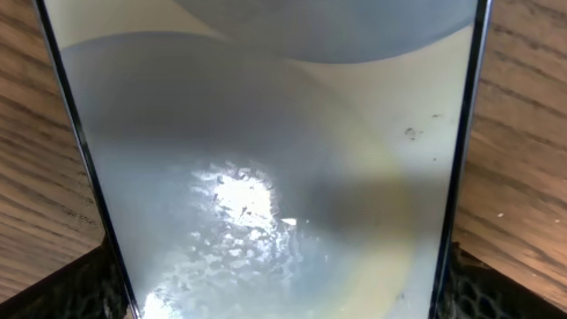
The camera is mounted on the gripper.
How far do the arm's fingertips sit from the phone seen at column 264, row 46? (in centimeters) Leave out the unit.
5.6
